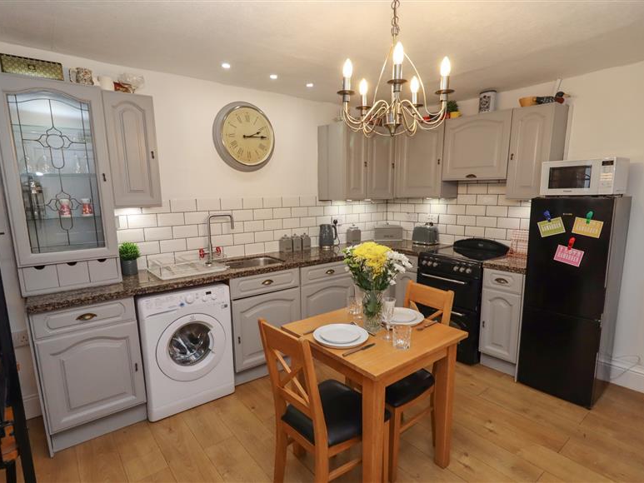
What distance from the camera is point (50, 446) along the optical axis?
204 cm

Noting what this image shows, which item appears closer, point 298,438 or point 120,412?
point 298,438

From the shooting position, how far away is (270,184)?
134 inches

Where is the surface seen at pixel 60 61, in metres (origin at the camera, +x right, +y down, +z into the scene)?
(-1.72, -1.19, 2.31)

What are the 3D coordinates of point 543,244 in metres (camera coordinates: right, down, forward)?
(1.60, 0.02, 2.53)

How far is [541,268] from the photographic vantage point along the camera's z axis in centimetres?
255

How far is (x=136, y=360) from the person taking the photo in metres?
2.27

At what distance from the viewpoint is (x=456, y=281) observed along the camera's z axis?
302 centimetres

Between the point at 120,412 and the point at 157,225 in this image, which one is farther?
the point at 157,225

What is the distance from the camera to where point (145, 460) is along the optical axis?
203cm

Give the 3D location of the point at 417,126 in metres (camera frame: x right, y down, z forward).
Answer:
(1.01, -1.21, 3.69)

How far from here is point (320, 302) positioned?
318 cm

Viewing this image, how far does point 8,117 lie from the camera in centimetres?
196

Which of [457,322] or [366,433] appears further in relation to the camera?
[457,322]

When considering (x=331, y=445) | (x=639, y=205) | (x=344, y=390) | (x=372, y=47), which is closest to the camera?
(x=331, y=445)

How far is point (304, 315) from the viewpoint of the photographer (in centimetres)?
309

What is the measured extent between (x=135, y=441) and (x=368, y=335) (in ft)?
5.40

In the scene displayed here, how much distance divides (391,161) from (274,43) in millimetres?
2049

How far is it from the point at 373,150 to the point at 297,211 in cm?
104

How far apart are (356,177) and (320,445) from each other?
104 inches

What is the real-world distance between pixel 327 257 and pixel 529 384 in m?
1.89

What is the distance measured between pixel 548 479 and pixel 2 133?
3.51 metres

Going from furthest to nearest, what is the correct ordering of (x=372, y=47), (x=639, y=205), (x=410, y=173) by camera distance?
(x=410, y=173) > (x=639, y=205) > (x=372, y=47)
